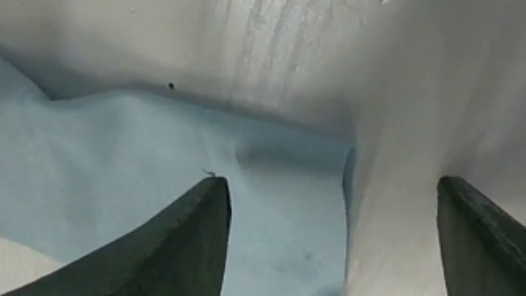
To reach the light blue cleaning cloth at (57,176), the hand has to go left.
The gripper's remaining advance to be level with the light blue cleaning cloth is 21 mm.
